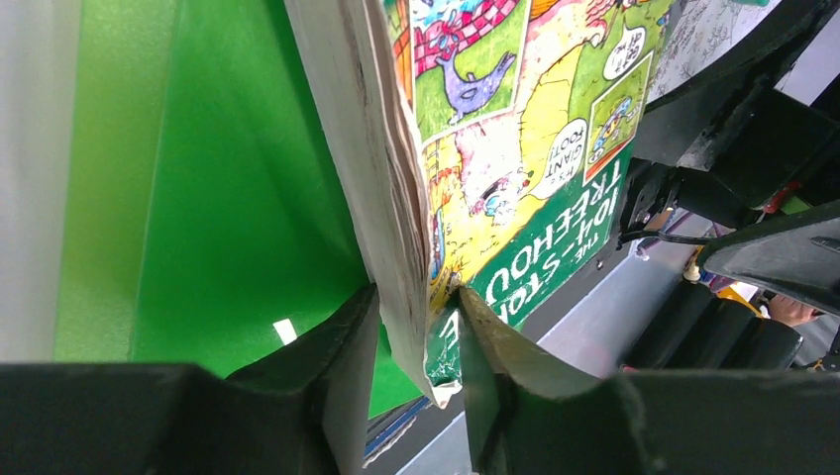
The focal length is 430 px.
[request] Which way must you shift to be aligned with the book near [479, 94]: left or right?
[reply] right
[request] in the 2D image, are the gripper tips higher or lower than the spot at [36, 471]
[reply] higher
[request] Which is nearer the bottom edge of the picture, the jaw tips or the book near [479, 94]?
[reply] the jaw tips
